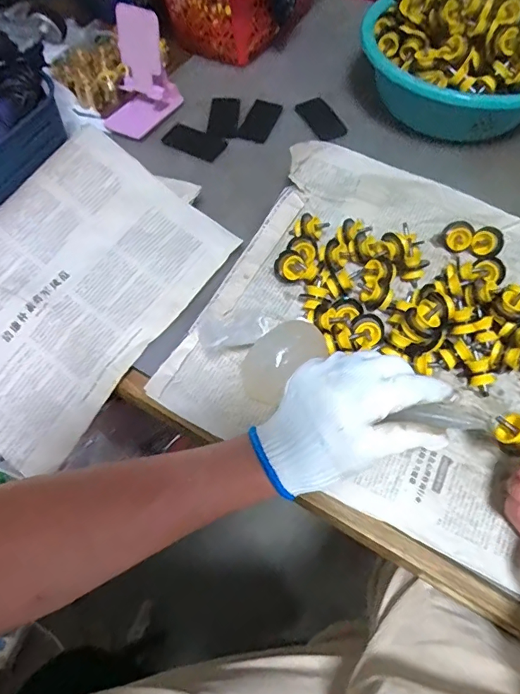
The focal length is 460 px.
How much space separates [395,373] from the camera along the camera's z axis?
0.346 meters

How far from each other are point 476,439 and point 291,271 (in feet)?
0.782

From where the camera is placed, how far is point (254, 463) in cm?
35.7

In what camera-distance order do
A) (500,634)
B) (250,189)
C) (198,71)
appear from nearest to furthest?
(500,634) → (250,189) → (198,71)

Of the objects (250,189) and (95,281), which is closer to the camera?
(95,281)

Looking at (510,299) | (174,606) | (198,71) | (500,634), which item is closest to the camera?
(500,634)

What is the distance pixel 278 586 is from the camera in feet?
2.903

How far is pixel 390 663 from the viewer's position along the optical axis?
1.189ft

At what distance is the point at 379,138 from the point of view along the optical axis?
641mm

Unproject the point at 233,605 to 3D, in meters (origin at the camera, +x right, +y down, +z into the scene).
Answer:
(-0.050, 0.493, 0.879)

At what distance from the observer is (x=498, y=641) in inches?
14.33

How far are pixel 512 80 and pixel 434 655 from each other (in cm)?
58.2

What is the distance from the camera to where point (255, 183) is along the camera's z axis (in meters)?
0.580

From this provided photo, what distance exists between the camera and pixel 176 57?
719 millimetres

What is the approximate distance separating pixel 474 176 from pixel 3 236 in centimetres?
58.6

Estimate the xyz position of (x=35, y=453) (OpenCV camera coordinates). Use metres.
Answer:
(-0.224, 0.106, 0.459)

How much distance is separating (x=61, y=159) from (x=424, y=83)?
0.431 metres

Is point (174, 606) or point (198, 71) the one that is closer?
point (198, 71)

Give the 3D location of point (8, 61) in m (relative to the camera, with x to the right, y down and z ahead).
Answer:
(-0.305, -0.346, 0.557)

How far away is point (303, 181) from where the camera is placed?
0.541 meters

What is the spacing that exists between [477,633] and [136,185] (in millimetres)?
535

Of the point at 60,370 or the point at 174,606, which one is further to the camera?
the point at 174,606

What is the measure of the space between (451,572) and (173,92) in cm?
66.9
